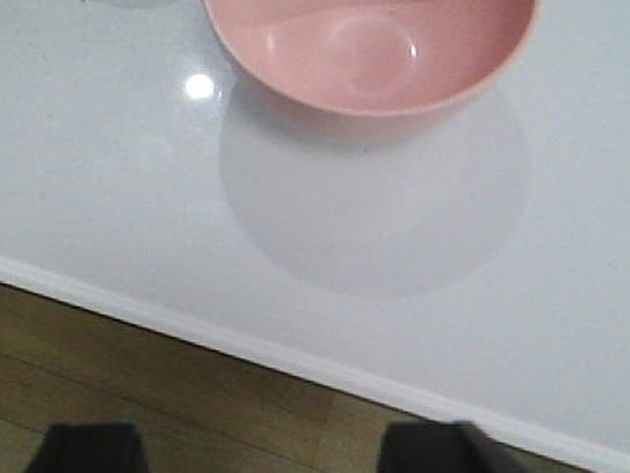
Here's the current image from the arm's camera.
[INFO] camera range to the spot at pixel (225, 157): 14.0 inches
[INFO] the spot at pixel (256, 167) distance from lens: 14.0 inches
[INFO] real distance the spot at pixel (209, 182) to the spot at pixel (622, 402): 7.5 inches
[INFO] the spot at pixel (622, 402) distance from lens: 12.6 inches
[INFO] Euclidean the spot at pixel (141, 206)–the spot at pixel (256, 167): 2.1 inches
